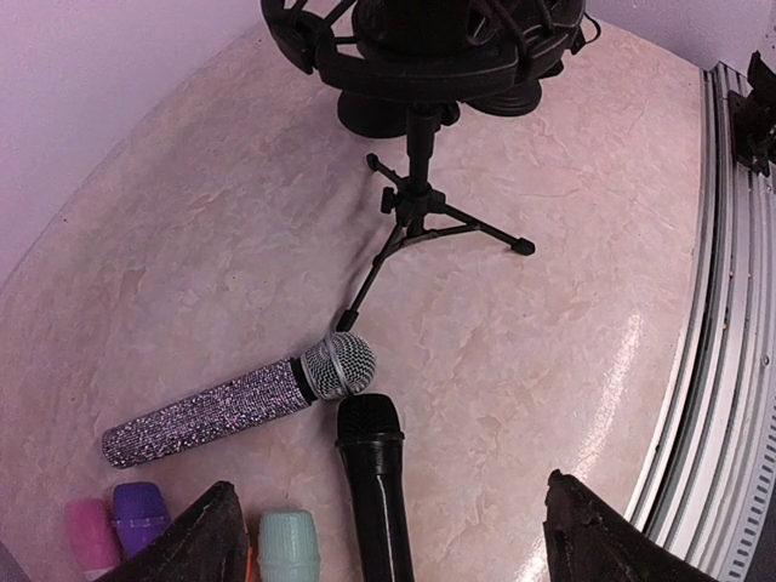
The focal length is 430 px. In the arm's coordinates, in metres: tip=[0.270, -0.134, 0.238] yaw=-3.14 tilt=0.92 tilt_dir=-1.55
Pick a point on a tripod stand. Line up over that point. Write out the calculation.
Tripod stand: at (414, 200)
Going straight down, the gripper lands at: (402, 494)
Error right in the image ≈ 0.015 m
Error up in the image ≈ 0.213 m
Image right, in the arm's axes = (cos(yaw), sin(yaw)) = (cos(-3.14), sin(-3.14)) = (-1.000, -0.002)
Image up, in the arm's axes = (-sin(yaw), cos(yaw)) = (0.002, -1.000)
Move = error right × image right + error up × image up = 0.015 × (-1.000, -0.002) + 0.213 × (0.002, -1.000) = (-0.015, -0.213) m
New position = tip + move = (0.270, -0.134) + (-0.015, -0.213) = (0.255, -0.347) m
Distance to move = √((-0.015)² + (-0.213)²) = 0.214 m
Already lined up (within 0.02 m)? 0.214 ≥ 0.02, so no
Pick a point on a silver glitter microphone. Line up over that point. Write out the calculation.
Silver glitter microphone: at (335, 369)
Going straight down, the gripper lands at: (402, 494)
Error right in the image ≈ -0.045 m
Error up in the image ≈ 0.087 m
Image right, in the arm's axes = (cos(yaw), sin(yaw)) = (cos(-3.14), sin(-3.14)) = (-1.000, -0.002)
Image up, in the arm's axes = (-sin(yaw), cos(yaw)) = (0.002, -1.000)
Move = error right × image right + error up × image up = -0.045 × (-1.000, -0.002) + 0.087 × (0.002, -1.000) = (0.045, -0.087) m
New position = tip + move = (0.270, -0.134) + (0.045, -0.087) = (0.315, -0.221) m
Distance to move = √(0.045² + (-0.087)²) = 0.098 m
Already lined up (within 0.02 m)? 0.098 ≥ 0.02, so no
